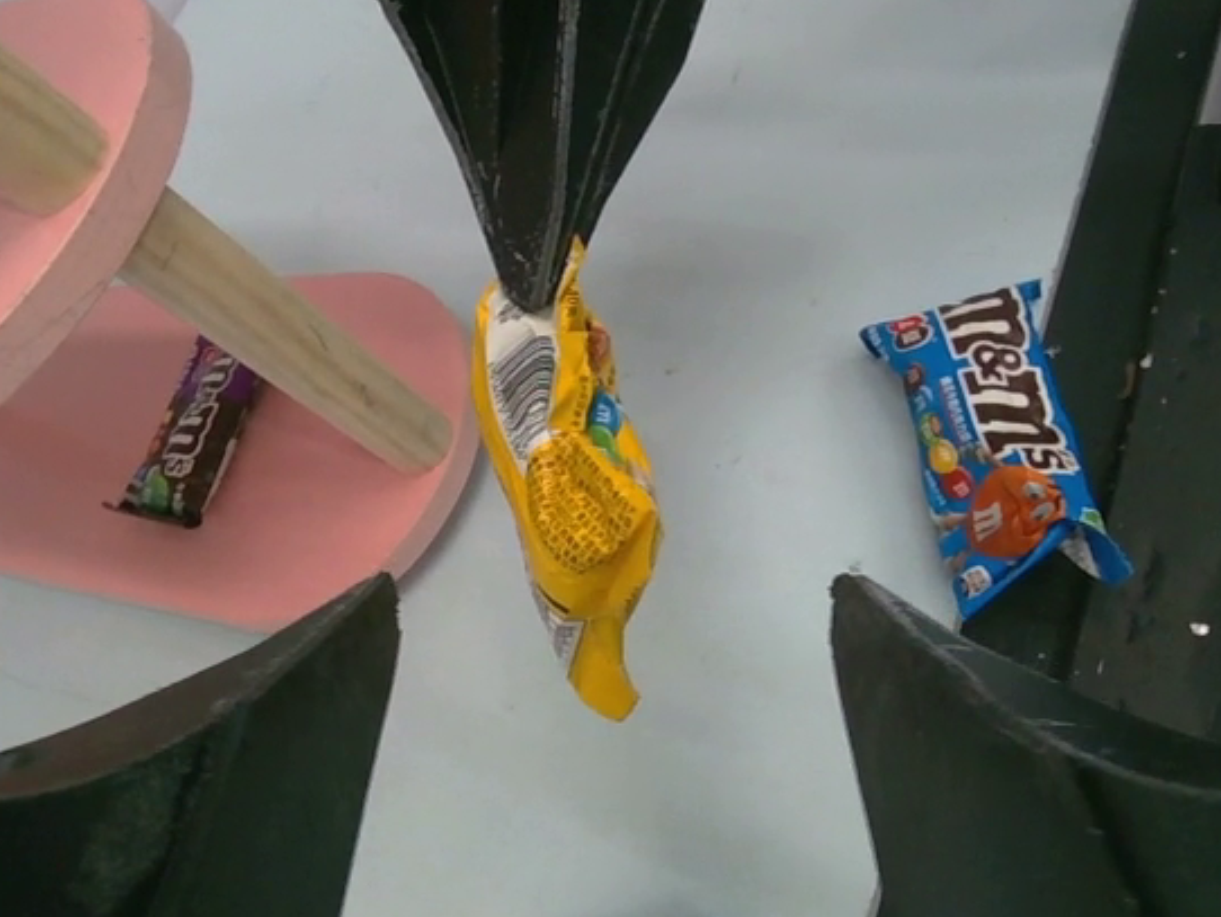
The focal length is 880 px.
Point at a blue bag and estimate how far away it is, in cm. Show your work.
Location: (1008, 494)
Opposite edges: (922, 476), (1070, 429)
Size in pixels = sqrt((1070 - 922)^2 + (476 - 429)^2) = 155 px
Actual size ≈ 4.6 cm
Depth = focal length * actual size / size in pixels = 880 * 4.6 / 155 = 26.1 cm
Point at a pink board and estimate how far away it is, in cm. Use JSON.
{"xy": [312, 517], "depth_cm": 37.9}
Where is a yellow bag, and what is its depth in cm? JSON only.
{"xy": [573, 467], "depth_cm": 18.2}
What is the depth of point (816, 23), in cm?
41.7
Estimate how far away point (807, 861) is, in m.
0.27
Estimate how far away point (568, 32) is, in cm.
18.3
